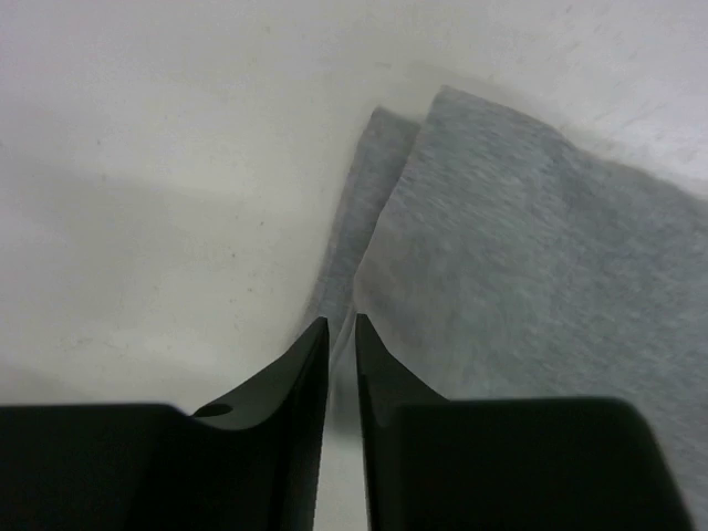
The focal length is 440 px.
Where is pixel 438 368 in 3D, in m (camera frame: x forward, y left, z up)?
(0.230, -0.044, -0.053)

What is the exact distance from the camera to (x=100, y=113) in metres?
0.29

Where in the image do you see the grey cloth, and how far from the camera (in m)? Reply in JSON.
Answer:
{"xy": [531, 278], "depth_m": 0.211}

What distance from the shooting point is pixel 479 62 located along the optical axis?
21.8 cm

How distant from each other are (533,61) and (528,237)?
0.283 feet

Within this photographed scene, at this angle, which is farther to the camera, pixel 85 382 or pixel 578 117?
pixel 85 382

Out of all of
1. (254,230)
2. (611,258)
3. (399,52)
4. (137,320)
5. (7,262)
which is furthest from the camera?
(7,262)

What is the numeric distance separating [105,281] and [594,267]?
30.8 cm

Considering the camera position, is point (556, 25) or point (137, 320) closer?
point (556, 25)

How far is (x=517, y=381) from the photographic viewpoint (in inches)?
8.58

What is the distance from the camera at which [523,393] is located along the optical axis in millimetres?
218

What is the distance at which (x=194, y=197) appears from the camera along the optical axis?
277 millimetres

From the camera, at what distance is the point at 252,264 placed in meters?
0.27

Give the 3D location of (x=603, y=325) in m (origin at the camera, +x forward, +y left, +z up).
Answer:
(0.205, -0.118, -0.027)

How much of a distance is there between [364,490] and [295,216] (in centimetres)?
16.9

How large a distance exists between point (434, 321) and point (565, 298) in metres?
0.07

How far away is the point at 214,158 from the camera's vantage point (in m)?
0.27

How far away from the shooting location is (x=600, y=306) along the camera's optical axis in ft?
0.67
